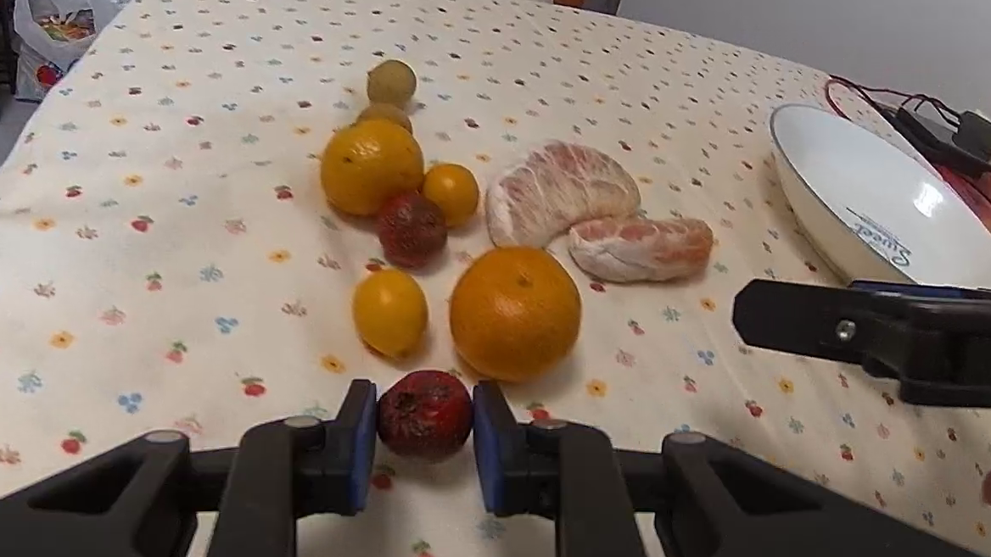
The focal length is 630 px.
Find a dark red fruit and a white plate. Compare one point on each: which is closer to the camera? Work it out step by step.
Dark red fruit: pixel (424, 412), depth ~ 14.4 cm
White plate: pixel (876, 213), depth ~ 35.3 cm
Comparison: 14.4 < 35.3
Closer: dark red fruit
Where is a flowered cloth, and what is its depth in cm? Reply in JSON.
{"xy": [155, 263], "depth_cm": 20.7}
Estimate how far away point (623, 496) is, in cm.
7.8
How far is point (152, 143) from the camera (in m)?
0.26
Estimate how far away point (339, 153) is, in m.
0.23
